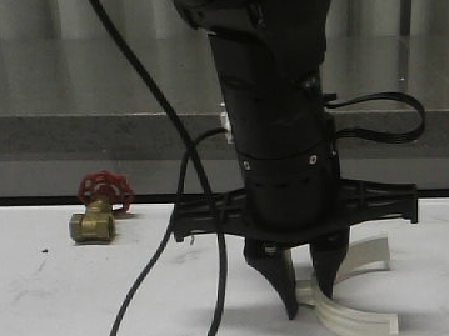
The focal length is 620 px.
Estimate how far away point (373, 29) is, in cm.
122.2
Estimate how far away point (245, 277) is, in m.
0.507
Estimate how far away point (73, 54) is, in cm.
124.0
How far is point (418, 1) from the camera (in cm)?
118.7
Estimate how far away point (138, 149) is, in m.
0.628
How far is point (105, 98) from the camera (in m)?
1.250
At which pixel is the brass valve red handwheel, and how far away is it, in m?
(108, 194), 0.599 m
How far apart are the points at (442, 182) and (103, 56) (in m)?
0.866
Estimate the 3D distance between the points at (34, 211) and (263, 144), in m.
0.404
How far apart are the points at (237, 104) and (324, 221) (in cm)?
9.3
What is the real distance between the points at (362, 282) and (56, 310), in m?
0.235
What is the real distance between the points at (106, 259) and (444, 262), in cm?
29.3
